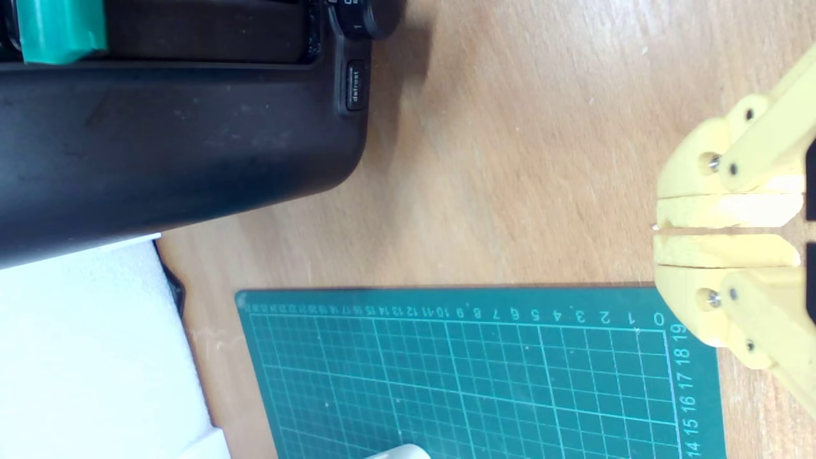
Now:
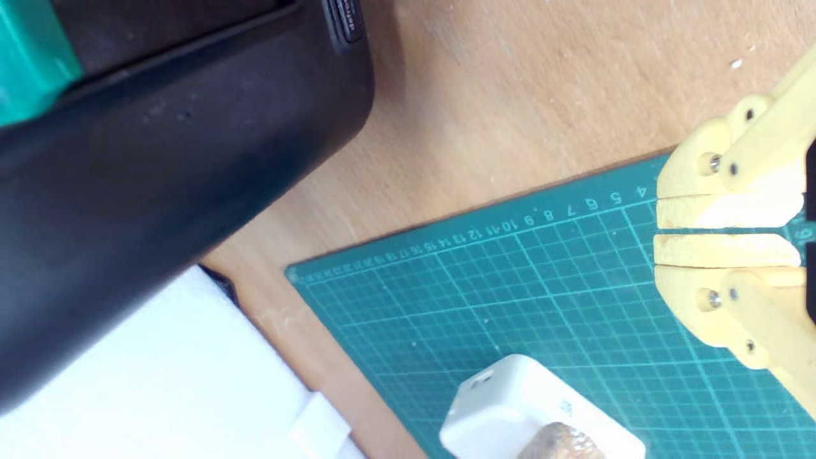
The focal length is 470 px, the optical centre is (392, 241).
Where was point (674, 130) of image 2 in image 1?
[594, 269]
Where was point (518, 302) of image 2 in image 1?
[431, 390]
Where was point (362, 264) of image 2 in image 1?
[306, 309]
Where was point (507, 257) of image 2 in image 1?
[433, 342]
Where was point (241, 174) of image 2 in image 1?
[213, 177]
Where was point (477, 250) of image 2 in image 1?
[409, 327]
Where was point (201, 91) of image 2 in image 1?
[203, 98]
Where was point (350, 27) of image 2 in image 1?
[354, 98]
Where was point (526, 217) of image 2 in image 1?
[459, 309]
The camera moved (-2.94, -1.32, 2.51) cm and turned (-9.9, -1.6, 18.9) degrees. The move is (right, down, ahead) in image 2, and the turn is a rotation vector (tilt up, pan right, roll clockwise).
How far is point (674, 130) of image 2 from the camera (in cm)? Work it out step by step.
In image 1: (594, 269)
Lens distortion: small
Corrected for the turn = (594, 269) rotated by (9.9, 1.6, -18.9) degrees = (598, 117)
Parallax in x = 598 − 674 = -76 px
Pixels from centre = 598 − 392 = 206 px
Depth = (focal length × move right − pixels from centre × move ahead) / parallax = (470 × (-2.94) − 206 × 2.51) / (-76) = (-1381.8 − 517.06) / (-76) = -1898.86 / (-76) = 25.0 cm
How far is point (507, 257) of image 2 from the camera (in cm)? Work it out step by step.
In image 1: (433, 342)
Lens distortion: small
Corrected for the turn = (433, 342) rotated by (9.9, 1.6, -18.9) degrees = (462, 240)
Parallax in x = 462 − 507 = -45 px
Pixels from centre = 462 − 392 = 70 px
Depth = (focal length × move right − pixels from centre × move ahead) / parallax = (470 × (-2.94) − 70 × 2.51) / (-45) = (-1381.8 − 175.7) / (-45) = -1557.5 / (-45) = 34.6 cm
